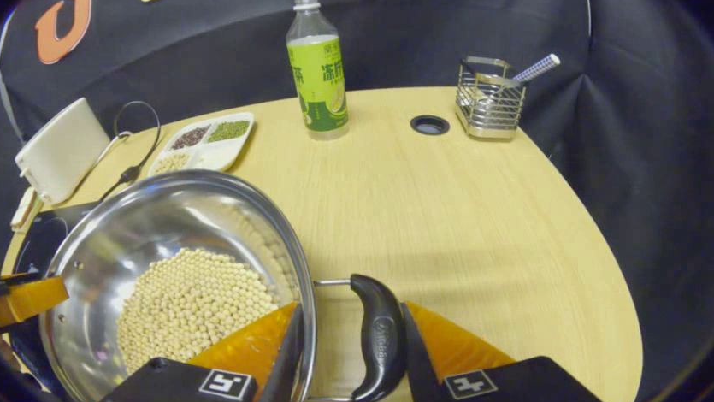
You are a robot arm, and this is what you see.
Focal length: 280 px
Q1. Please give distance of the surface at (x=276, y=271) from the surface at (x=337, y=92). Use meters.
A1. Looks like 0.248 meters.

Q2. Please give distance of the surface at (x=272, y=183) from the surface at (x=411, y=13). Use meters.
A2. Looks like 0.499 meters.

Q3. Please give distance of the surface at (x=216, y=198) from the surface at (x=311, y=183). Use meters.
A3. Looks like 0.119 meters.

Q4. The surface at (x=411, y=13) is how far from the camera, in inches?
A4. 17.5 inches or so.

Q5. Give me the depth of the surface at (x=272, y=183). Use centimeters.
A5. I'd estimate 30.6 centimeters.

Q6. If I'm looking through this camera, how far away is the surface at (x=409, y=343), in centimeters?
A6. About 10.3 centimeters from the camera.

